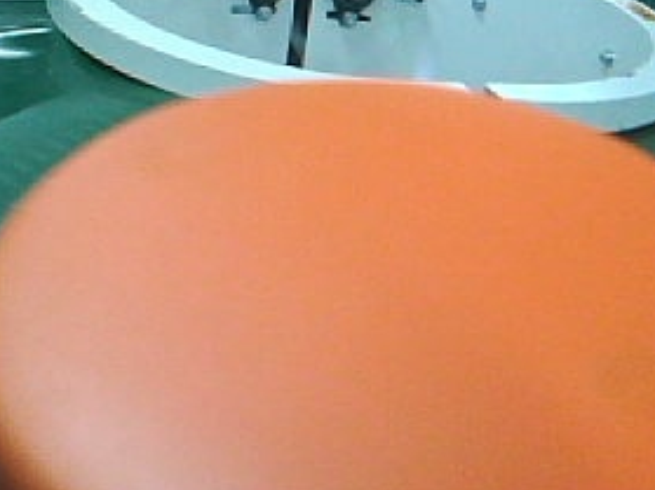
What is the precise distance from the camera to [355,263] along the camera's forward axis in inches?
3.11

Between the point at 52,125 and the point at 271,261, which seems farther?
the point at 52,125

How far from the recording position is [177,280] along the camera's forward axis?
0.077 metres

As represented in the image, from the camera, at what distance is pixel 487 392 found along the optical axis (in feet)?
0.238

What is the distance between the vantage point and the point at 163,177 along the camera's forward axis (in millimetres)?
85

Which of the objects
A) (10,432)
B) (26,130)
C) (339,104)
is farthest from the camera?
(26,130)

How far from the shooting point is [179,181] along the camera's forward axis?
0.085 metres

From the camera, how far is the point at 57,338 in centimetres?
7.4

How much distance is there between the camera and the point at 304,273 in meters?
0.078

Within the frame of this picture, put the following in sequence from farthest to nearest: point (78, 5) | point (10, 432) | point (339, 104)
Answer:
point (78, 5)
point (339, 104)
point (10, 432)

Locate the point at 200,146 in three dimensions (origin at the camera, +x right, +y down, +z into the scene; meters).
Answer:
(-0.010, -0.008, 0.088)

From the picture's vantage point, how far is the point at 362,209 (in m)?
0.083

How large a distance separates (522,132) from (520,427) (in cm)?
3.0

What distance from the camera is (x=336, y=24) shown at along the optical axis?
1.384m

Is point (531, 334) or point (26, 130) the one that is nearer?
point (531, 334)

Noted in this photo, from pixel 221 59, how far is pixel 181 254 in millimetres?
831

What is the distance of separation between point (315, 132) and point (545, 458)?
33mm

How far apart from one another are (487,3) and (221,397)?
1.330 m

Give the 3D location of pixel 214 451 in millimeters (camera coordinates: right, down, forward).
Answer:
(-6, 12, 69)

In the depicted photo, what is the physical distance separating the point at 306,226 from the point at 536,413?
20 millimetres

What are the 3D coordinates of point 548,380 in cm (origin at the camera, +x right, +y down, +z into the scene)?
(1.4, 0.8, 7.4)

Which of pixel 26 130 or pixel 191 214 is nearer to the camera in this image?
pixel 191 214

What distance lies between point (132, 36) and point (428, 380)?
87.4 cm
